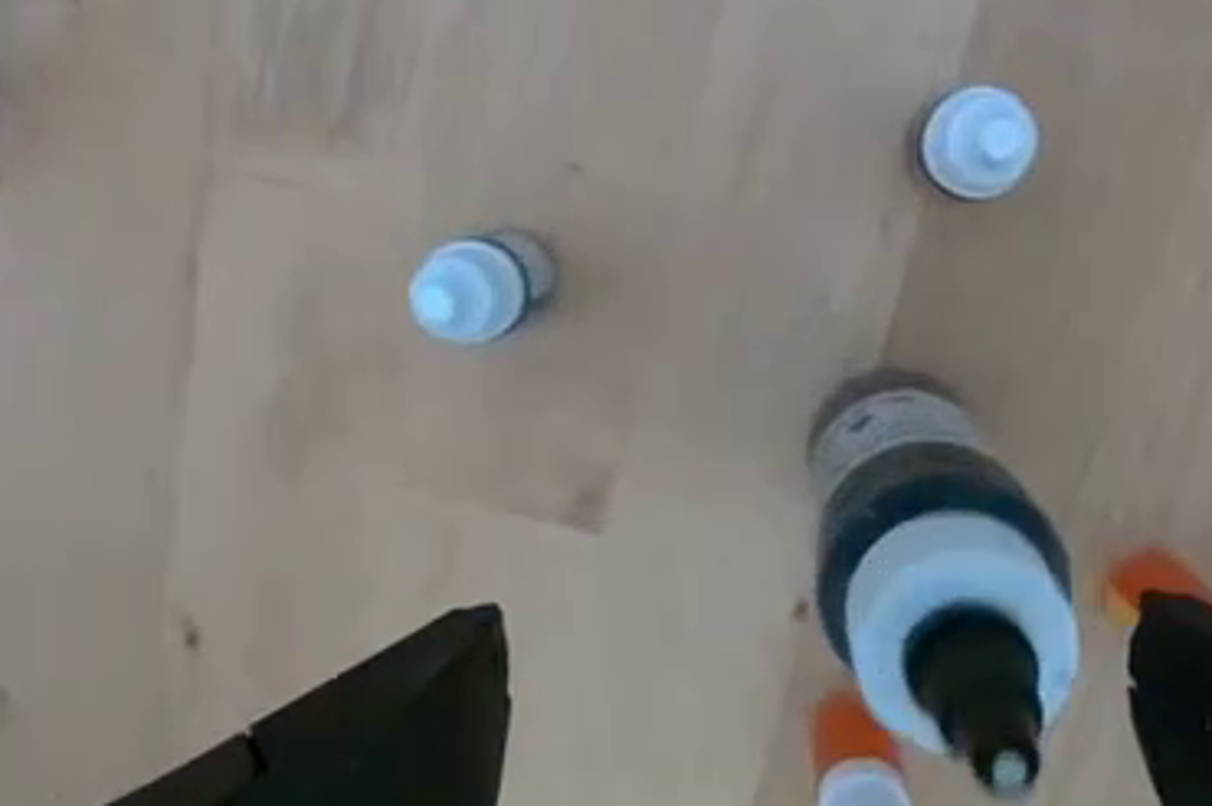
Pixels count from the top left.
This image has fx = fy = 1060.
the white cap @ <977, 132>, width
0.7 inches

